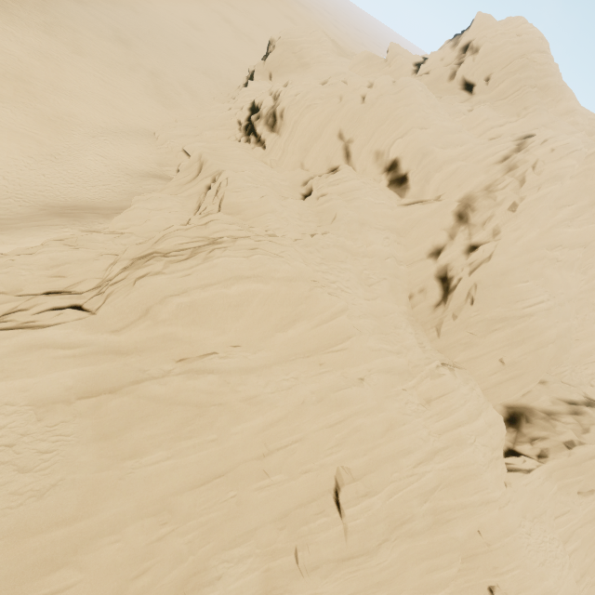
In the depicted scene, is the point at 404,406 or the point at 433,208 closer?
the point at 404,406

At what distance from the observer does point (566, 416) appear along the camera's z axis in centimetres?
2189

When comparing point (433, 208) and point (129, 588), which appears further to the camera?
point (433, 208)

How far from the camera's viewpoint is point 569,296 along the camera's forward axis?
73.8 feet

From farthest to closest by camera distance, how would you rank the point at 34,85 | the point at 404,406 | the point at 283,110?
the point at 34,85 > the point at 283,110 > the point at 404,406

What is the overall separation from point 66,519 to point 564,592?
84.0 feet

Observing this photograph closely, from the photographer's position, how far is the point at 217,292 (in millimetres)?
11945

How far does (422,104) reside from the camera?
22656mm

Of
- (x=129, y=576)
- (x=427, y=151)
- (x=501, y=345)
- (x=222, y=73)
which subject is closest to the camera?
(x=129, y=576)

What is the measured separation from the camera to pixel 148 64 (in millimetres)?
45250

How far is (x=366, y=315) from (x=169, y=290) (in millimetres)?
10404

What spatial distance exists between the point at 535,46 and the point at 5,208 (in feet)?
152

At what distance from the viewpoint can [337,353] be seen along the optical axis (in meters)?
15.0

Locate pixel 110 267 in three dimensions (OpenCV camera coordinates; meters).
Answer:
(-9.54, -1.54, 15.15)

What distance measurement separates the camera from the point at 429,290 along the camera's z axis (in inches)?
856

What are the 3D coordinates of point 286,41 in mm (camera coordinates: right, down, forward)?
(-1609, -38554, 44781)

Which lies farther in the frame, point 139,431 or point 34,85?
point 34,85

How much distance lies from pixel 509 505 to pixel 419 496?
25.1 feet

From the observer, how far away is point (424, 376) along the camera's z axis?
709 inches

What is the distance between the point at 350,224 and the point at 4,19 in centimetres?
4262

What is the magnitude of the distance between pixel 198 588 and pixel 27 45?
161 feet

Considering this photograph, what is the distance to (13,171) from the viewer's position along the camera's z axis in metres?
24.7

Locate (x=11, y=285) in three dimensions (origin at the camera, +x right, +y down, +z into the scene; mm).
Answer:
(-13536, -550, 14086)
